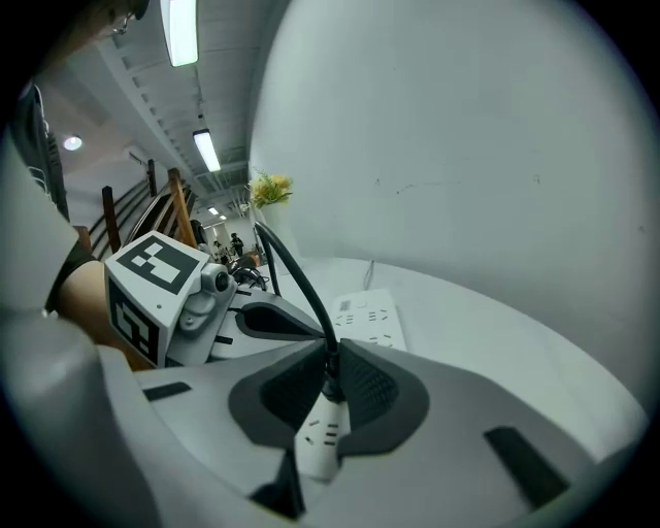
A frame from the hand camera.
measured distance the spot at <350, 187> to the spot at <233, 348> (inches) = 19.5
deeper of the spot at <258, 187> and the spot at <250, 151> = spot at <250, 151>
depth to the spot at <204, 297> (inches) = 4.3
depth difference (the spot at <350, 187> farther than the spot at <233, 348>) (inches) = 14.3
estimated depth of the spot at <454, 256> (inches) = 10.2
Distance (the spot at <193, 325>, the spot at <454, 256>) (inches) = 15.3
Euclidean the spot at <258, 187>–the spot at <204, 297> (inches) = 17.0
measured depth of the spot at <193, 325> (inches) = 3.5
